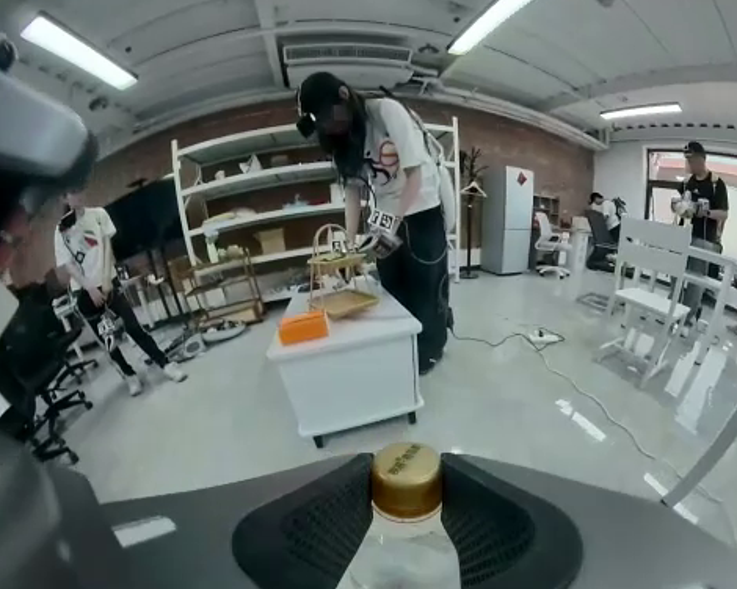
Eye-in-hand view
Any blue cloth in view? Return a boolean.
false
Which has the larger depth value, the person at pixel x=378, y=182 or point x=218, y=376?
Point x=218, y=376 is farther.
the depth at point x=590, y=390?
Estimated at 0.79 metres.
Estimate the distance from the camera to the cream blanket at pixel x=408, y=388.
No cream blanket in view, so I can't say.
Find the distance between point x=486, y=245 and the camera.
Close to 3.27 metres.
